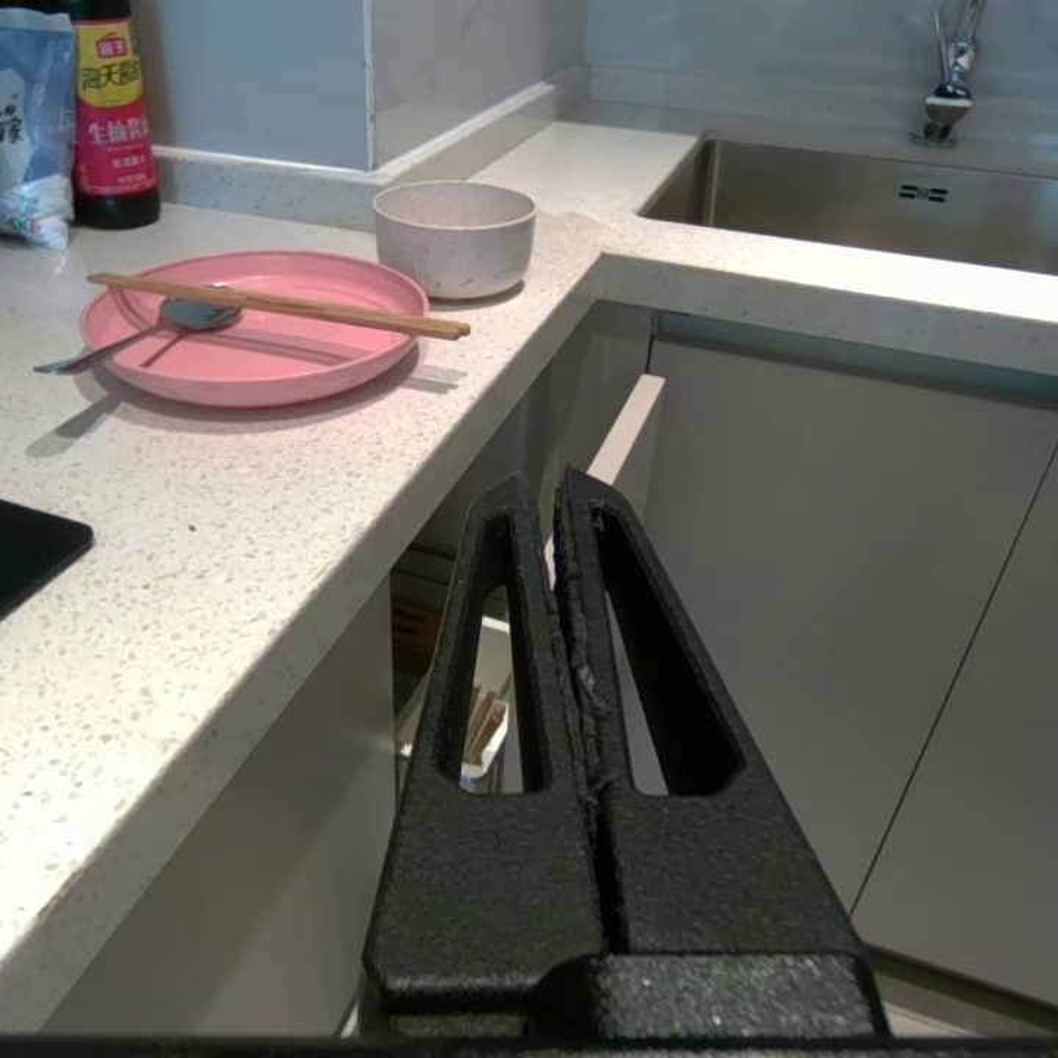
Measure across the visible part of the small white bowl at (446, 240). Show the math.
Real span ≈ 10.4 cm
Edge pixels: (378, 240), (532, 240)
Span in pixels = 532 - 378 = 154 px
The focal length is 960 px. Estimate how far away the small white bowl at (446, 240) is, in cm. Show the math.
Distance from the camera = focal length · real span / span in pixels = 960 · 10.4 / 154 = 64.8 cm
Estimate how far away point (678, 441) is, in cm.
82.8
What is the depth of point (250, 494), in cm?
45.4
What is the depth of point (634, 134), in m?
1.101
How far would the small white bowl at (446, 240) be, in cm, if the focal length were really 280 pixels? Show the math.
Distance from the camera = focal length · real span / span in pixels = 280 · 10.4 / 154 = 18.9 cm
